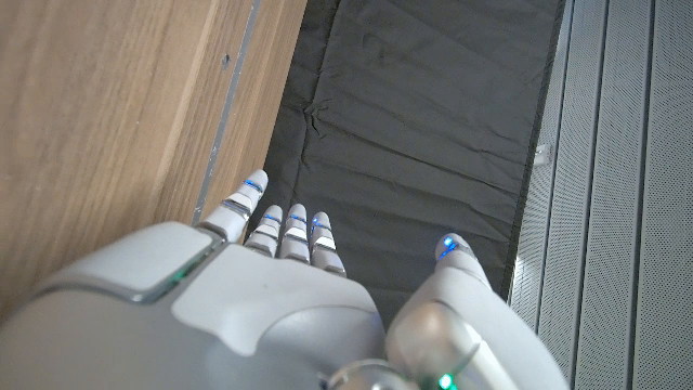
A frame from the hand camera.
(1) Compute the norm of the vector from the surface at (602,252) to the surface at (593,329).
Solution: 278 mm
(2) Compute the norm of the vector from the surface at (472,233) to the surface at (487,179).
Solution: 174 mm
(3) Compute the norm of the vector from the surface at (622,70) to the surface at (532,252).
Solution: 903 mm
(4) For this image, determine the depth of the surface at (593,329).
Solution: 897 mm
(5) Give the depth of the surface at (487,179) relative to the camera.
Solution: 789 mm
